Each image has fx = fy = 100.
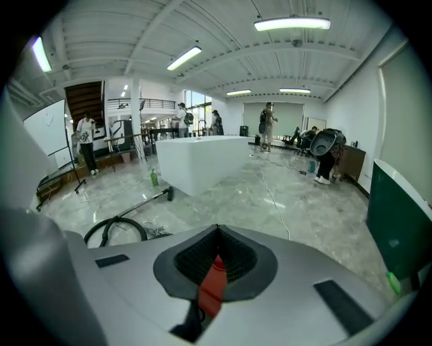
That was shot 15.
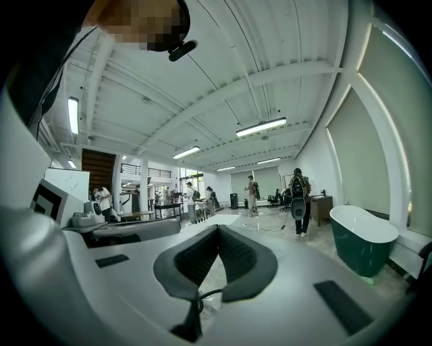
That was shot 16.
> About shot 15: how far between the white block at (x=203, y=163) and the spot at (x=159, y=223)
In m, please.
roughly 0.70 m
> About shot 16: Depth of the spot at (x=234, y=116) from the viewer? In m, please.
roughly 2.20 m
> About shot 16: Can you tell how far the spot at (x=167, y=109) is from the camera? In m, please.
roughly 1.76 m
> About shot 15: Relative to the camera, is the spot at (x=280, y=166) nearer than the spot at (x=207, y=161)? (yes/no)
no
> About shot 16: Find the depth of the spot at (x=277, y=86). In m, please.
roughly 1.35 m
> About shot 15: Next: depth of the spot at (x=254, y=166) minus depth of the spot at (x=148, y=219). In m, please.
roughly 1.29 m
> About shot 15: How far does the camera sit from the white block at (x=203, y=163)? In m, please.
roughly 1.05 m
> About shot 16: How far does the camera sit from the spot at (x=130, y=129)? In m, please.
roughly 2.06 m
